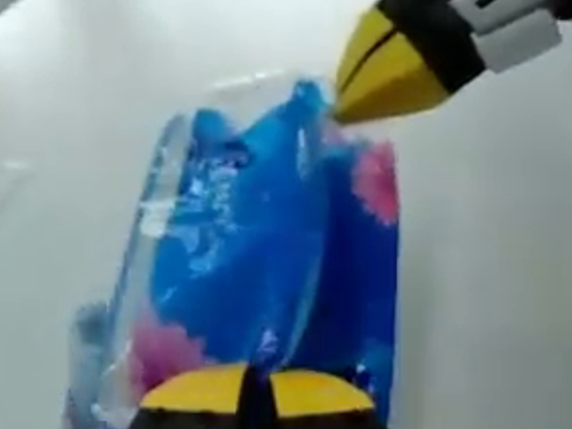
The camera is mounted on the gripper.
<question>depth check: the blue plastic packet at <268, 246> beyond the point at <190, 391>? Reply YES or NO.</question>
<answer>YES</answer>
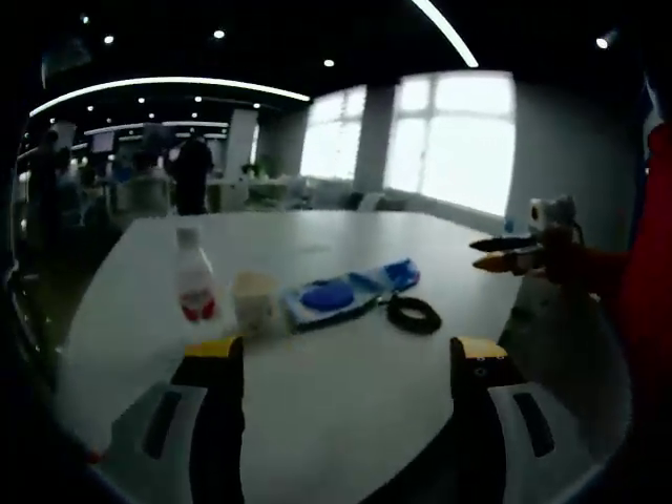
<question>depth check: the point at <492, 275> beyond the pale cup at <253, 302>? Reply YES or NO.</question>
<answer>YES</answer>
